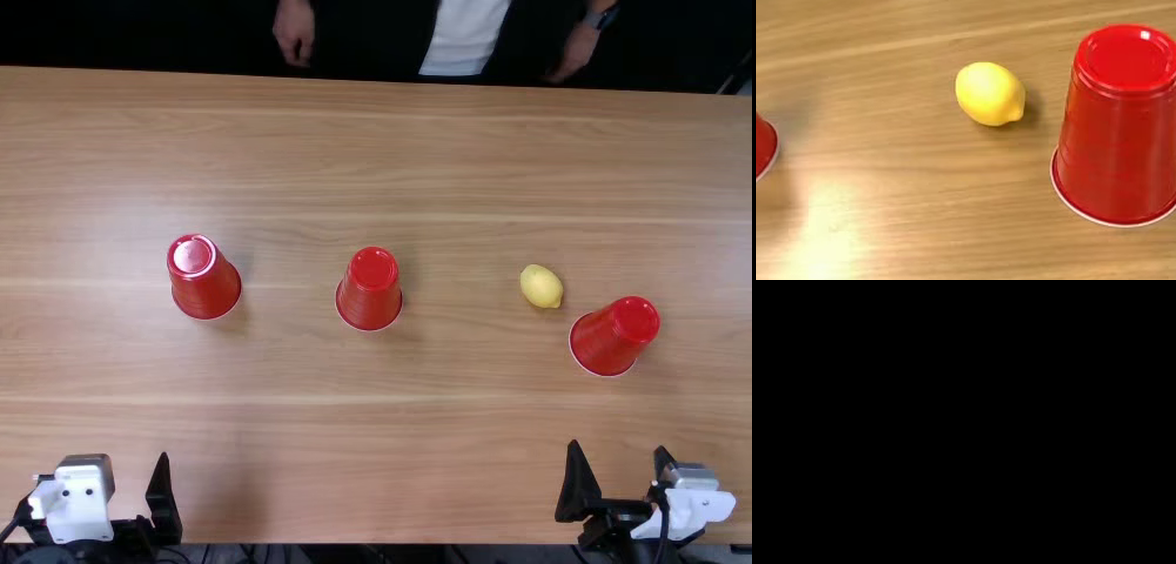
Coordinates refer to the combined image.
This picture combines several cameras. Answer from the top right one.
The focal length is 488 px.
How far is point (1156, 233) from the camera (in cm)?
32.4
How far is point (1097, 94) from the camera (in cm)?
27.8
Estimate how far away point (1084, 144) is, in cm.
30.7
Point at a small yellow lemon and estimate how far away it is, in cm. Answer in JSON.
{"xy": [990, 95], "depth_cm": 38.7}
